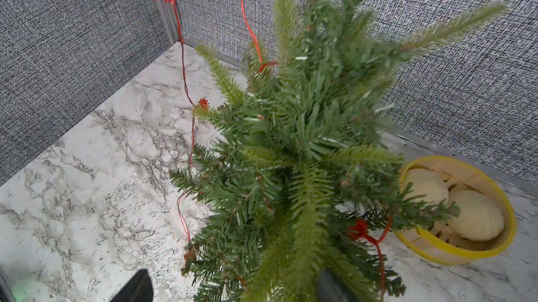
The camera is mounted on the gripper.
Taken left-right from the claw, the yellow-rimmed steamer basket at pixel (437, 243) is located 310 millimeters right.
As far as I can tell, the yellow-rimmed steamer basket at pixel (437, 243) is 360 millimeters from the camera.
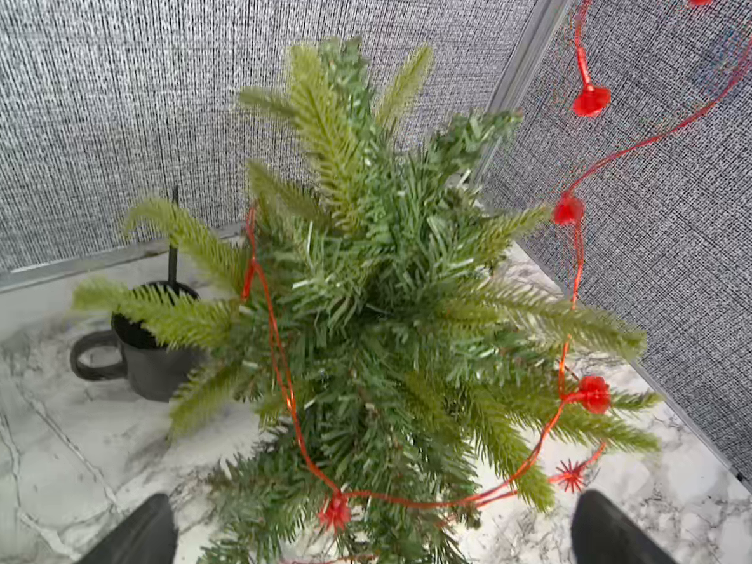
Taken left-right from the claw, the black mug at pixel (155, 366) is located 196 millimeters left.
As far as I can tell, the black mug at pixel (155, 366) is 399 millimeters from the camera.
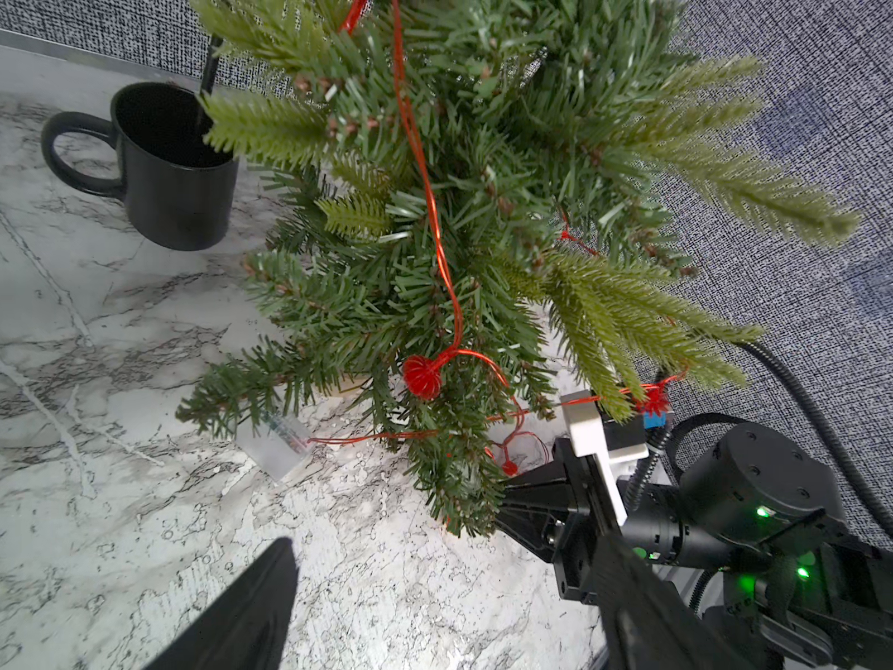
Taken left-right from the claw, the black mug at pixel (172, 187) is located 199 millimeters left.
As far as I can tell, the black mug at pixel (172, 187) is 279 millimeters from the camera.
